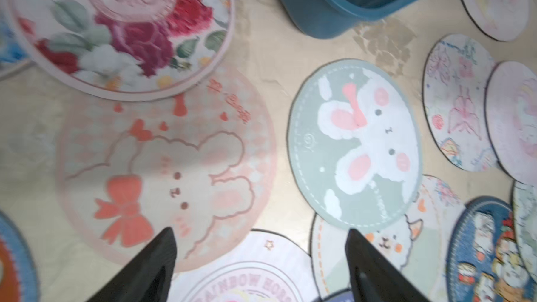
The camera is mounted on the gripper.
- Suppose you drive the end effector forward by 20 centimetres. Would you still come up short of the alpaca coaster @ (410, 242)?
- no
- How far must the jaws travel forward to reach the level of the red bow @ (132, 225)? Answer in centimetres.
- Looks like 4.8 centimetres.
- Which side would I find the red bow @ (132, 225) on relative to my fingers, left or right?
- Left, I think.
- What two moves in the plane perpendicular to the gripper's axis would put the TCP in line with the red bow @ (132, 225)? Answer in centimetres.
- In the gripper's own frame, pointing the fingers straight at the red bow @ (132, 225) calls for a shift of 10.9 centimetres left and 5.0 centimetres down.
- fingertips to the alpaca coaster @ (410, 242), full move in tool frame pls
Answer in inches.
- It's 6.5 inches right, 5.1 inches down and 3.5 inches forward.
